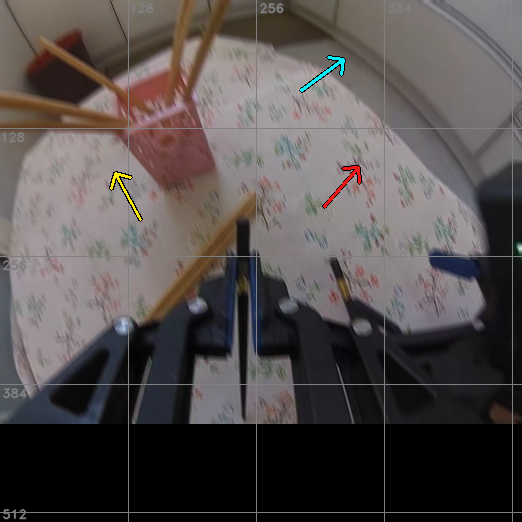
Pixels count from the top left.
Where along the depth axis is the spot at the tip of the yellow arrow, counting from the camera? 258 millimeters
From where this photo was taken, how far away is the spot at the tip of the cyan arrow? 738 millimeters
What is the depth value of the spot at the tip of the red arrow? 255 millimeters
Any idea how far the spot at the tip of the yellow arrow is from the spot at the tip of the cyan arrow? 885 millimeters
